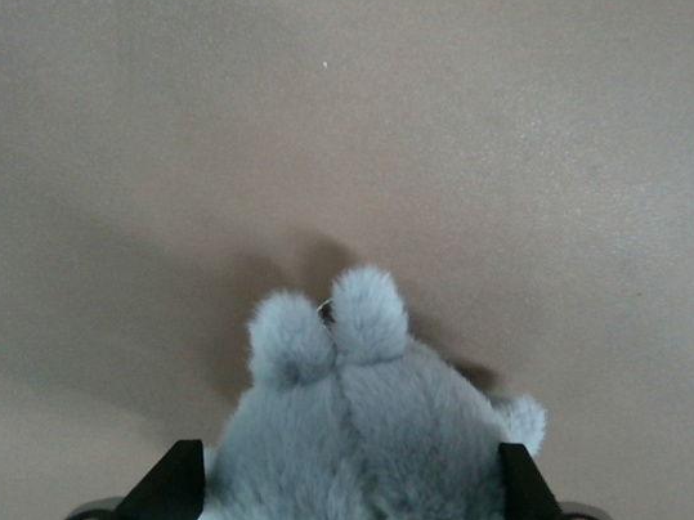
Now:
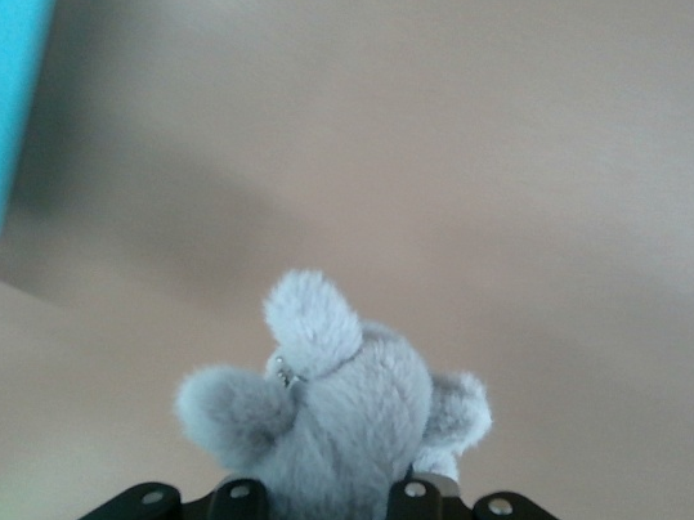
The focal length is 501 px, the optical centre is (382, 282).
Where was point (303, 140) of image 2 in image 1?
out of view
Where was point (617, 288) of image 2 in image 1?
[411, 114]
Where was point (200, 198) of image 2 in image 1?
out of view
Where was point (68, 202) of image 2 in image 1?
out of view
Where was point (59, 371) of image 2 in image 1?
out of view
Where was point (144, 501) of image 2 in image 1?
on the gripper
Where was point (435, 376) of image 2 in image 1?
moved
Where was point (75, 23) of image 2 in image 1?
out of view
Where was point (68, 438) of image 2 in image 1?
out of view
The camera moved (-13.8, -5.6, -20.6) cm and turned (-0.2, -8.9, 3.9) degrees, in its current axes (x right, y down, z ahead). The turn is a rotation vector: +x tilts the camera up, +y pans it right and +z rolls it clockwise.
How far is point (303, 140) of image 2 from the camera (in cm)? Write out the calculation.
Same point in image 1: out of view, so can't triangulate
Depth by eye ≈ 32.5 cm
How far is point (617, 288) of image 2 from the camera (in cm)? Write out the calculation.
Same point in image 1: (411, 114)
Lens distortion: small
With the camera's turn undone = (411, 114) rotated by (0.2, 8.9, -3.9) degrees = (479, 104)
Parallax in y = 104 - 288 = -184 px
Pixels from centre = 104 - 282 = -178 px
Depth = (focal length * move down - pixels from centre * move ahead) / parallax = (501 * (-5.6) - (-178) * (-20.6)) / (-184) = (-2805.6 - 3666.8) / (-184) = -6472.4 / (-184) = 35.2 cm
